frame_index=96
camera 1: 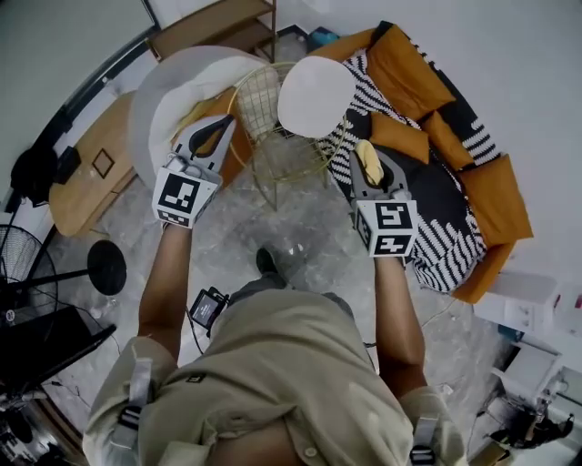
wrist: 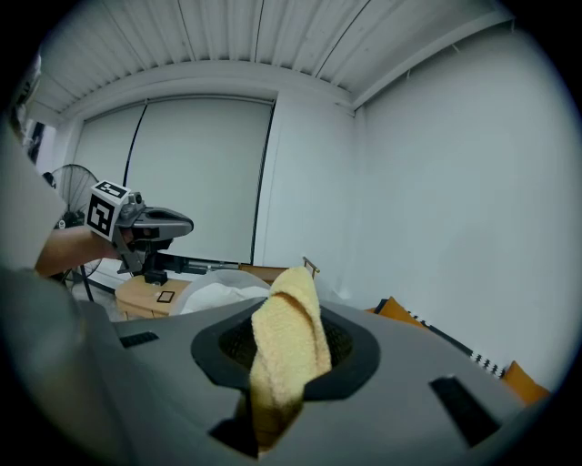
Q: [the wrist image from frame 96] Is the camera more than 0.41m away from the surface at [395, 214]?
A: Yes
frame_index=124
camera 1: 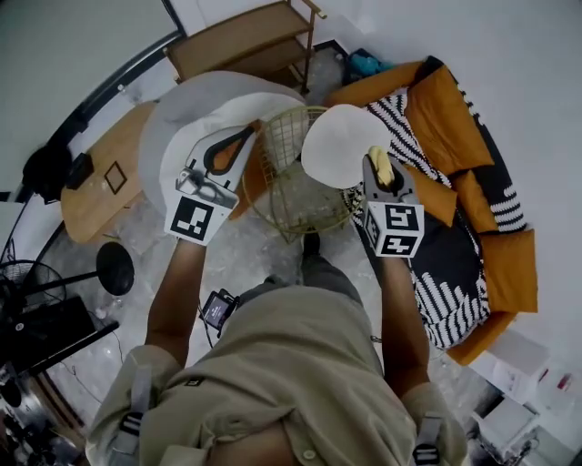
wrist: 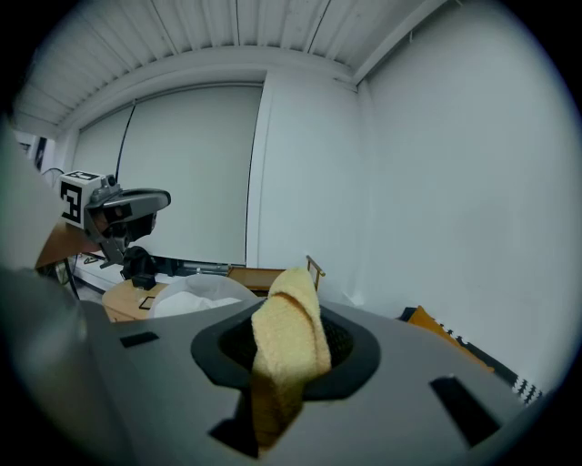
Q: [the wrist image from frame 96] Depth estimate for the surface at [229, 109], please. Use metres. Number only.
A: 1.27
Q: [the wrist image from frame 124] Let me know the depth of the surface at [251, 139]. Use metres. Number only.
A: 1.19
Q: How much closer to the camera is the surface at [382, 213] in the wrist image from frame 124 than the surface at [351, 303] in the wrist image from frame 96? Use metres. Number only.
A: 0.34
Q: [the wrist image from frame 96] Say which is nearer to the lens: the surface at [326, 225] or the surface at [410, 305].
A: surface at [410, 305]
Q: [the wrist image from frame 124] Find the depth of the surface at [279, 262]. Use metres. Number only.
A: 1.20
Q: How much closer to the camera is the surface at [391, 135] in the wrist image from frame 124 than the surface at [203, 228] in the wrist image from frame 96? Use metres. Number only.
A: 0.50
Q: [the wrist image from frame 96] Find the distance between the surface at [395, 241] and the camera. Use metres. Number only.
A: 1.00
